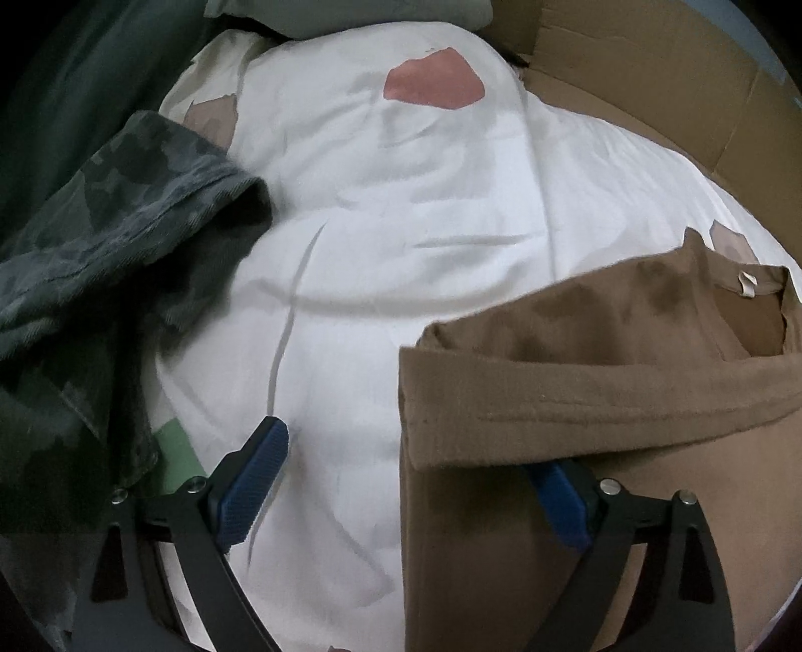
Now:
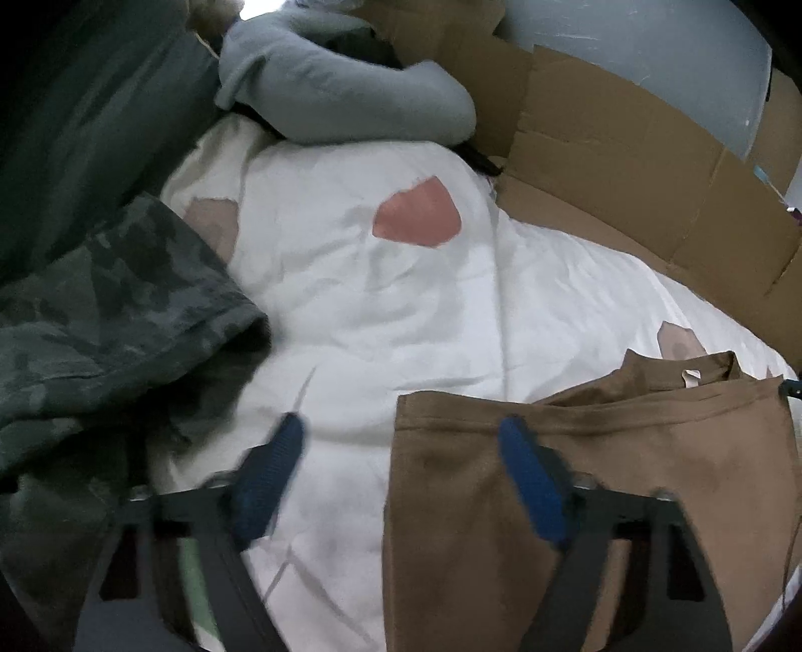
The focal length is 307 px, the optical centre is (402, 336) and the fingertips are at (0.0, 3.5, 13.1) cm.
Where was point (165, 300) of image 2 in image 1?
[158, 193]
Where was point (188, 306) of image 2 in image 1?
[179, 186]
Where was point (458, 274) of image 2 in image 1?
[485, 134]
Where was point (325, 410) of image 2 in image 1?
[331, 276]
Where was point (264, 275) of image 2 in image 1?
[266, 150]
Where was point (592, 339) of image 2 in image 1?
[641, 214]
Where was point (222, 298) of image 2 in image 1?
[215, 172]
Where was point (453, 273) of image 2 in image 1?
[480, 133]
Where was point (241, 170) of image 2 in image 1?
[239, 69]
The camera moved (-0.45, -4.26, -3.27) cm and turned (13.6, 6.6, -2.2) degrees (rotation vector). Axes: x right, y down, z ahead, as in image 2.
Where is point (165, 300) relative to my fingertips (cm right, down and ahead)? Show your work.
Match in image 1: (158, 193)
Lens distortion: too large to triangulate
Depth by eye ≈ 16.2 cm
Right of the camera ≈ -16.2 cm
Down from the camera ≈ -2.5 cm
From the fingertips = (right, down, depth) − fingertips = (-16.2, -2.5, 16.2) − (0.0, 3.5, 13.1) = (-16.2, -6.0, 3.1) cm
Is that point where the fingertips would close? no
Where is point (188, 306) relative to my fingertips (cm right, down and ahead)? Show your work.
Match in image 1: (179, 186)
Lens distortion: too large to triangulate
Depth by eye ≈ 16.4 cm
Right of the camera ≈ -13.9 cm
Down from the camera ≈ -2.0 cm
From the fingertips = (right, down, depth) − fingertips = (-13.9, -2.0, 16.4) − (0.0, 3.5, 13.1) = (-13.9, -5.5, 3.3) cm
Is that point where the fingertips would close? no
